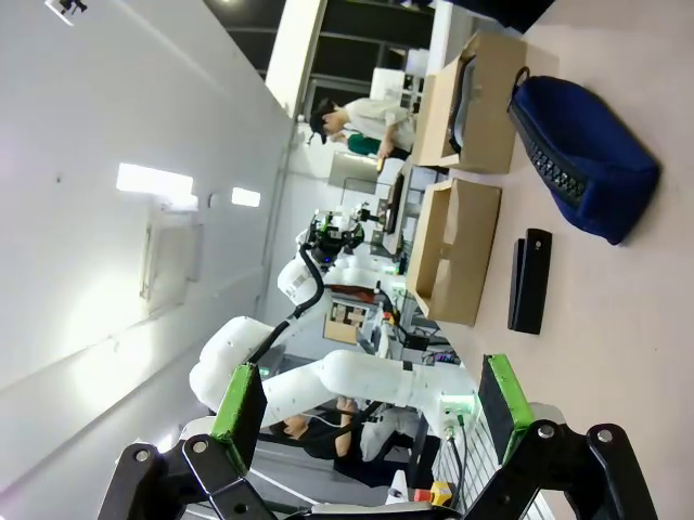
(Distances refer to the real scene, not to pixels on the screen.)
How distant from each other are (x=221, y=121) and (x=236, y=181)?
2.941ft

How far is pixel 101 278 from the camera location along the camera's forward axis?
7.022ft

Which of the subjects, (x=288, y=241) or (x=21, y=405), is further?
(x=288, y=241)

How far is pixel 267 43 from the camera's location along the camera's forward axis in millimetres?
4904

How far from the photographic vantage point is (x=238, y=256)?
15.808 ft

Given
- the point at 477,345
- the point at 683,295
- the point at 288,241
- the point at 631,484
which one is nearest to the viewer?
the point at 631,484

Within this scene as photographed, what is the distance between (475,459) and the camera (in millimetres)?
808

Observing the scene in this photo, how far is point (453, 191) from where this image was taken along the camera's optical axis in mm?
628

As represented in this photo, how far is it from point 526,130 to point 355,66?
5951 mm

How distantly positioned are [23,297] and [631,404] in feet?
7.145

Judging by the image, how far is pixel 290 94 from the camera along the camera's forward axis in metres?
5.222

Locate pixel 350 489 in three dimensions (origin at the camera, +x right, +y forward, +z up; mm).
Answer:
(34, 3687, -2312)

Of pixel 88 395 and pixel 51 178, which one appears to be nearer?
pixel 51 178

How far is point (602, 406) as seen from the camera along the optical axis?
266mm

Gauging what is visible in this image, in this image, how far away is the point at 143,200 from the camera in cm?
245.6

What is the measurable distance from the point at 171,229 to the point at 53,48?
1.850 meters

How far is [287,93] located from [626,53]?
5.552m

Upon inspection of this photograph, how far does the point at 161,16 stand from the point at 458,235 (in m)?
2.443

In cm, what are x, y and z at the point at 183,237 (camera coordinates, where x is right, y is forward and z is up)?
(-139.7, 318.0, 25.4)

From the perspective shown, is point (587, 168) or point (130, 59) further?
point (130, 59)

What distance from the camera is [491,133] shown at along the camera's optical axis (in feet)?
1.933

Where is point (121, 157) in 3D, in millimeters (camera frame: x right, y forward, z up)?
(-1378, 2086, 672)

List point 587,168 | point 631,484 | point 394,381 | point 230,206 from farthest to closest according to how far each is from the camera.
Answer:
point 230,206 → point 394,381 → point 587,168 → point 631,484
